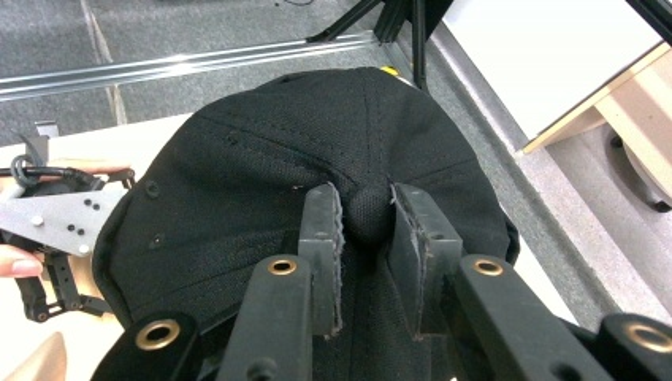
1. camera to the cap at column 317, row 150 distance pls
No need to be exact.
Approx. 119 mm.
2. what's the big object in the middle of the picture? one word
cap
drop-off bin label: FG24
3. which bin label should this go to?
it should go to the bin labelled FG24.
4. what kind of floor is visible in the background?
grey carpet-like flooring
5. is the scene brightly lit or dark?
brightly lit
